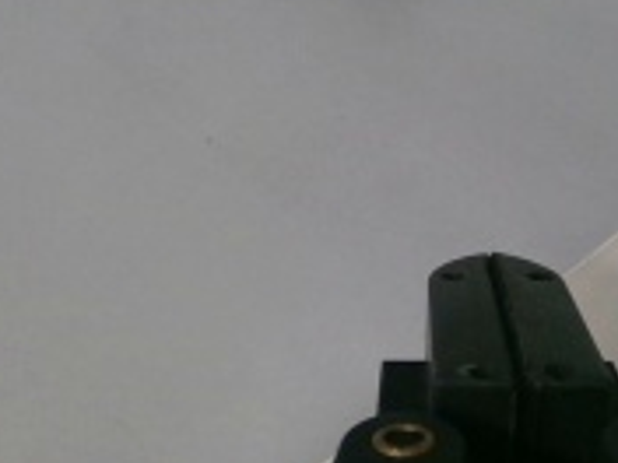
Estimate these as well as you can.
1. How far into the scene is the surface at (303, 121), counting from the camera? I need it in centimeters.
21.6 cm, roughly.
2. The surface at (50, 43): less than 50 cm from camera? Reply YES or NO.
YES.
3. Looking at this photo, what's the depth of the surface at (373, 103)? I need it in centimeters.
20.9 cm, roughly.
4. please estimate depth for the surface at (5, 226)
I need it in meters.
Around 0.246 m.
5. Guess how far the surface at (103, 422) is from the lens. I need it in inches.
About 7.9 in from the camera.
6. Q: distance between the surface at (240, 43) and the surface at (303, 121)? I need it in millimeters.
I'd say 40 mm.
